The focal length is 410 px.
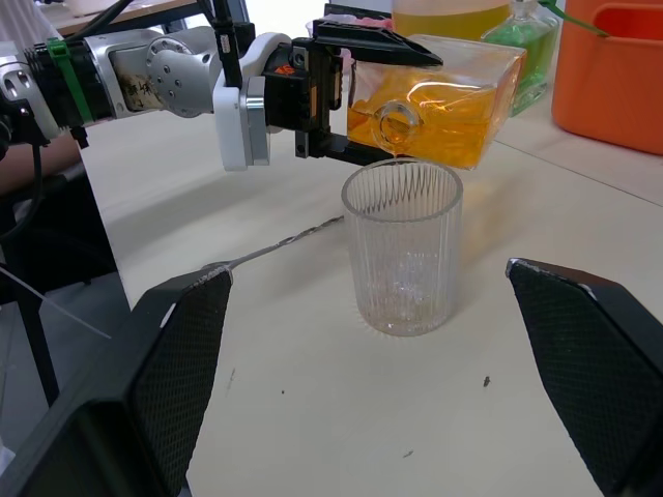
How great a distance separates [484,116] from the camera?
9.36 inches

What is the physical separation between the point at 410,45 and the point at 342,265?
0.531ft

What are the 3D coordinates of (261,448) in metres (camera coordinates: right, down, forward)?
(-0.037, 0.110, 0.218)

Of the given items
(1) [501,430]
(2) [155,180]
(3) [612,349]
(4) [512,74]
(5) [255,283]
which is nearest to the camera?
(3) [612,349]

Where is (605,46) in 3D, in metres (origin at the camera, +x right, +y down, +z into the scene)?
(0.241, -0.173, 0.350)

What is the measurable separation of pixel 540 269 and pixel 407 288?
0.143 m

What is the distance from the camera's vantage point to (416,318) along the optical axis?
0.250 meters

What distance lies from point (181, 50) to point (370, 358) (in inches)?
9.47

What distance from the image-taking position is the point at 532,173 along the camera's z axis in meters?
0.382

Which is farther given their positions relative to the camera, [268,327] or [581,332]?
[268,327]

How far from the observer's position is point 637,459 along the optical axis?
6.3 cm

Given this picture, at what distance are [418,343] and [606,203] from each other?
21.3 centimetres

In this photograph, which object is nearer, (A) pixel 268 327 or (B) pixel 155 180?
(A) pixel 268 327

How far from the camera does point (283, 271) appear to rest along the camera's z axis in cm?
32.4

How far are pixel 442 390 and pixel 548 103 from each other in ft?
1.362

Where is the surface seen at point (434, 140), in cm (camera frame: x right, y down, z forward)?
(6.5, -6.5, 25.4)

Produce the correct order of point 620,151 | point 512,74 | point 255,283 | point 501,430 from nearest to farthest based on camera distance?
1. point 501,430
2. point 512,74
3. point 255,283
4. point 620,151

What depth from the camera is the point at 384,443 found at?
21.2 cm

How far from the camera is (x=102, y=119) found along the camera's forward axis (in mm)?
307

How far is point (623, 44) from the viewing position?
339mm

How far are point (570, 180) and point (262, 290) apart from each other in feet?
0.951

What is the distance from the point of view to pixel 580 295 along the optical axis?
74 mm

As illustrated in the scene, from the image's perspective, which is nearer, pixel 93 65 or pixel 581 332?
pixel 581 332
